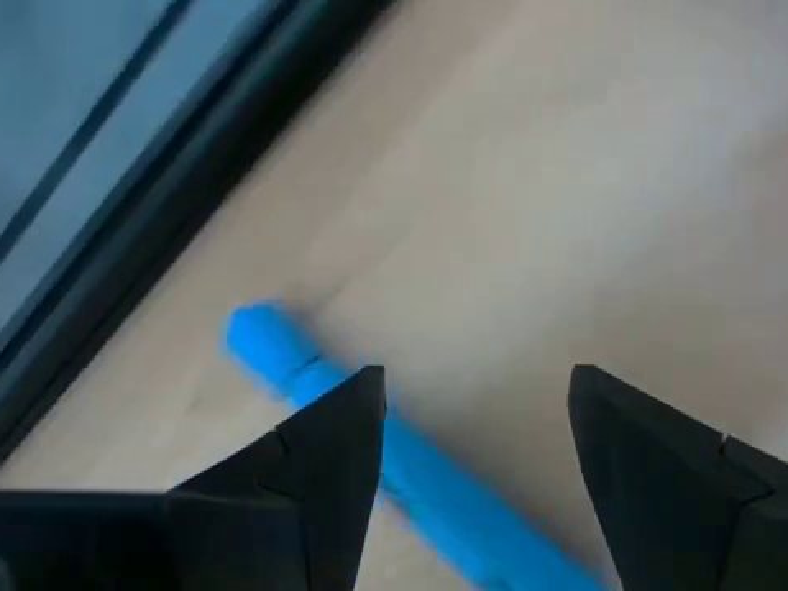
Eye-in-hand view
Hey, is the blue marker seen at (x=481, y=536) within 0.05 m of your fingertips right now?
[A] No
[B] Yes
B
